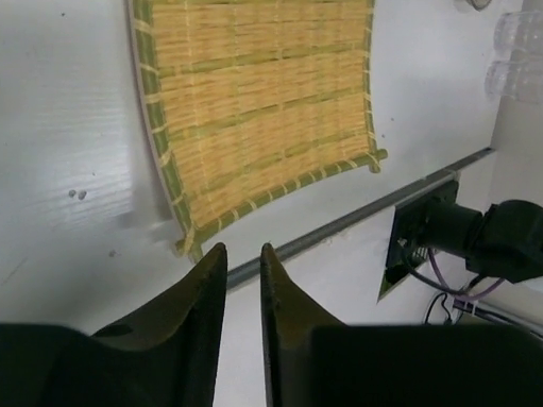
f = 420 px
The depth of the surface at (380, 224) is 457 mm.
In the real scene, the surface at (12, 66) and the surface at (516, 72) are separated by 630 mm, point to point.
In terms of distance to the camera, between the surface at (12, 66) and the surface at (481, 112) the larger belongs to the surface at (481, 112).
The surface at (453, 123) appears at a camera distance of 554 mm.
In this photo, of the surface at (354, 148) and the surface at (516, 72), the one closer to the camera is the surface at (354, 148).
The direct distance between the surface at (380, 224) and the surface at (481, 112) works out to 308 mm.
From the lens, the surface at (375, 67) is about 369 mm away.
